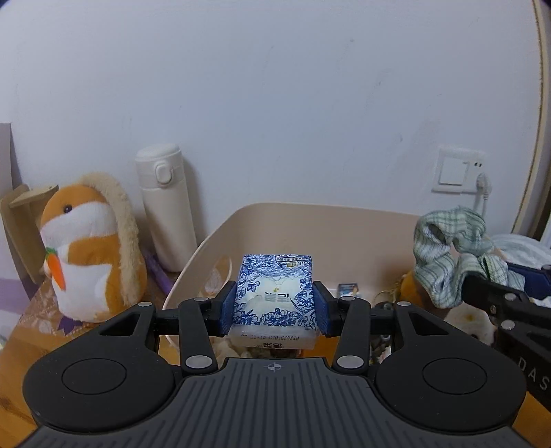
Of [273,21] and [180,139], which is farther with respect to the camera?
[180,139]

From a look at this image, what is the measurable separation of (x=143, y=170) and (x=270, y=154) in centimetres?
17.6

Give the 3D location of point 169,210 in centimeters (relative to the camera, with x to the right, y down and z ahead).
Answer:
(-13.6, -1.9, 31.2)

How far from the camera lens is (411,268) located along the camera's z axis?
0.925 ft

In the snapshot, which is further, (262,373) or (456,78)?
(456,78)

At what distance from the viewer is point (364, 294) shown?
0.31 m

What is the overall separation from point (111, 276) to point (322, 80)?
14.04 inches

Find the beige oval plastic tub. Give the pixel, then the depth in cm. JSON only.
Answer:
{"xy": [309, 220], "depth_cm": 28.5}

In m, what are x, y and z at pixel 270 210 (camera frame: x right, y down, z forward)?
(-0.005, -0.017, 0.286)

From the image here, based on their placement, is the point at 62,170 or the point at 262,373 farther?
the point at 62,170

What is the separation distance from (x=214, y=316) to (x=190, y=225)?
0.27 metres

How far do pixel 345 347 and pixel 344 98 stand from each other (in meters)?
0.34

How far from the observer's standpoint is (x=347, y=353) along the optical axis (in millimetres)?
64

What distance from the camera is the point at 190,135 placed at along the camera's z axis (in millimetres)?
331

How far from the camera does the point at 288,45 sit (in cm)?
28.1

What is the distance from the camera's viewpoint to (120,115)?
0.980ft

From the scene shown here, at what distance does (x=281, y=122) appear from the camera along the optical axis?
33.6cm

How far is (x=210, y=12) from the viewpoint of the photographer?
0.24m
